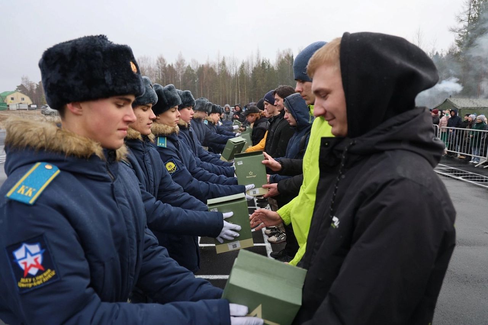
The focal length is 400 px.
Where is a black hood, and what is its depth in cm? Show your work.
Pixel: (381, 78)
Opposite edges: (348, 134), (406, 40)
Span in pixels = √((406 − 348)² + (134 − 40)²) = 110 px
True span ≈ 26.1 cm
Distance = focal length × true span / span in pixels = 400 × 26.1 / 110 = 94.9 cm
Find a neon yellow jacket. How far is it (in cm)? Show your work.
Pixel: (307, 189)
Opposite edges: (291, 263), (320, 117)
Span in pixels = √((320 − 291)² + (263 − 117)²) = 149 px
True span ≈ 59.4 cm
Distance = focal length × true span / span in pixels = 400 × 59.4 / 149 = 159.5 cm
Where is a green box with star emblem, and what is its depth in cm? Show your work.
Pixel: (266, 288)
Opposite edges: (231, 269), (300, 305)
Span in pixels = √((300 − 231)² + (305 − 269)²) = 78 px
True span ≈ 20.0 cm
Distance = focal length × true span / span in pixels = 400 × 20.0 / 78 = 102.6 cm
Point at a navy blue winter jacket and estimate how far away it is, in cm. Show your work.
Pixel: (170, 205)
Opposite edges: (129, 129), (199, 269)
Span in pixels = √((199 − 129)² + (269 − 129)²) = 157 px
True span ≈ 72.8 cm
Distance = focal length × true span / span in pixels = 400 × 72.8 / 157 = 185.5 cm
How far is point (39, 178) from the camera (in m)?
0.923
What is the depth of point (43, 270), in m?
0.880
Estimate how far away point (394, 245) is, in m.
0.836
